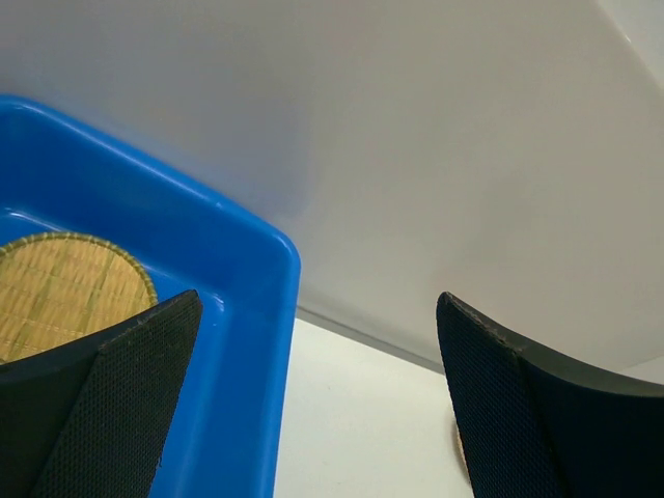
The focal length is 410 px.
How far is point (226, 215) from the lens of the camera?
19.72 inches

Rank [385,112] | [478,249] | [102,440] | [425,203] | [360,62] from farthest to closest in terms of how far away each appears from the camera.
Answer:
[478,249], [425,203], [385,112], [360,62], [102,440]

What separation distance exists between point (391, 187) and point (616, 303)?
0.478 m

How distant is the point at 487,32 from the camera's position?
0.369m

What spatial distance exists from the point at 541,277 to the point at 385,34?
0.450m

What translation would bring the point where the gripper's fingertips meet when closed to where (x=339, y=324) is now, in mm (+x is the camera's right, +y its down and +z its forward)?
(20, 111, 581)

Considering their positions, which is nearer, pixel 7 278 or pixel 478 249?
pixel 7 278

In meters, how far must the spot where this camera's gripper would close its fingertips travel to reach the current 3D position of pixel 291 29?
0.312

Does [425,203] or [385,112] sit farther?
[425,203]

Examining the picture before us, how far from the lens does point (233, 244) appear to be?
0.530m

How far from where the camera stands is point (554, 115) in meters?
0.430

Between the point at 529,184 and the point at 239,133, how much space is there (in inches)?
13.86

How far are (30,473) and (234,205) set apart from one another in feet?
1.508

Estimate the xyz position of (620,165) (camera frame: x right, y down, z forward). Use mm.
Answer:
(342, -103, 477)

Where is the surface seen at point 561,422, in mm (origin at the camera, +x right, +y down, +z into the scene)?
(38, 28, 66)

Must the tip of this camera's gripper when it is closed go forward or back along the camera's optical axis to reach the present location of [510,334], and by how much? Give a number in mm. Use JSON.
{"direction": "back", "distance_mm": 47}

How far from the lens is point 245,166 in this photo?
48.2 centimetres

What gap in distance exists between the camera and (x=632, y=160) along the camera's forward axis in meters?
0.471

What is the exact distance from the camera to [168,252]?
1.777ft

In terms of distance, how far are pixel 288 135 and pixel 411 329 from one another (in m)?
0.446

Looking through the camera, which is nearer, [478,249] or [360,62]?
[360,62]

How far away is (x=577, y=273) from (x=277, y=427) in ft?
1.673

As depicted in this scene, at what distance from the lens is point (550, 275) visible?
631 millimetres

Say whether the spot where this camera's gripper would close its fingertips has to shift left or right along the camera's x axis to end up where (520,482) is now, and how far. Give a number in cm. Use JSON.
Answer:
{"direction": "right", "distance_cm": 4.5}

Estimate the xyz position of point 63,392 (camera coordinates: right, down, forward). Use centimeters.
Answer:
(-4.9, 2.6, 7.4)

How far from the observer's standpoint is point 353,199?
1.702ft

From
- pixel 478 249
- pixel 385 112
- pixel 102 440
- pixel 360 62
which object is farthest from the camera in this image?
pixel 478 249
